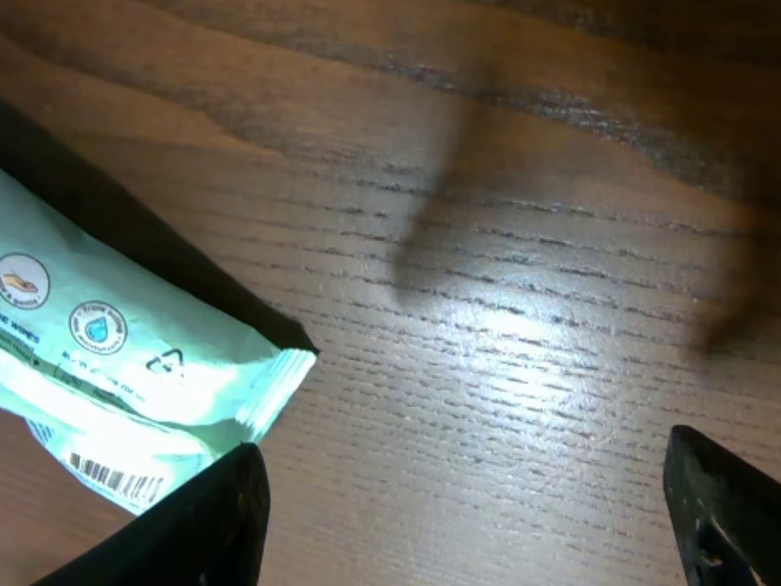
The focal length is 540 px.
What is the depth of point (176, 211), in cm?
12.6
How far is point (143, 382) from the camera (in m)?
0.123
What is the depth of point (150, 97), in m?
0.114
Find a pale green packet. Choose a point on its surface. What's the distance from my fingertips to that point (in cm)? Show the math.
Where the fingertips would meet: at (451, 482), depth ≈ 9.5 cm
Pale green packet: at (146, 384), depth ≈ 12.3 cm
Ahead = object depth − fingertip depth = 12.3 − 9.5 = 2.8 cm
Right of the fingertips ≈ -7.0 cm
Down from the fingertips ≈ -1.2 cm
Distance = √(ahead² + right² + down²) = √(2.8² + (-7.0)² + (-1.2)²) = 7.6 cm
